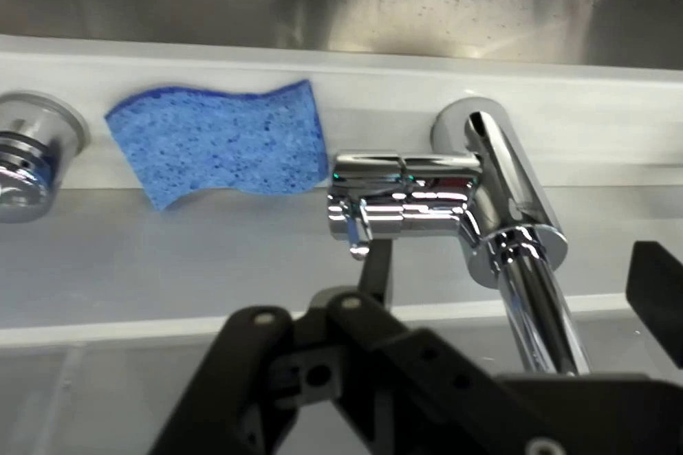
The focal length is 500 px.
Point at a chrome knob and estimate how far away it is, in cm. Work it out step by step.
Pixel: (35, 134)
Edges: (3, 221), (49, 97)
Size in the image = sqrt((49 - 3)^2 + (221 - 97)^2) = 132 px
Physical size: about 6.9 cm
Depth = focal length * physical size / size in the image = 500 * 6.9 / 132 = 26.1 cm
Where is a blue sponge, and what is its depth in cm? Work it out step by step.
Pixel: (206, 139)
Edges: (124, 153), (320, 128)
Size in the image = sqrt((320 - 124)^2 + (153 - 128)^2) = 198 px
Physical size: about 10.6 cm
Depth = focal length * physical size / size in the image = 500 * 10.6 / 198 = 26.8 cm
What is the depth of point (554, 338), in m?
0.219
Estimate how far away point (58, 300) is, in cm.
26.4
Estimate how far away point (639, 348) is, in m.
0.298
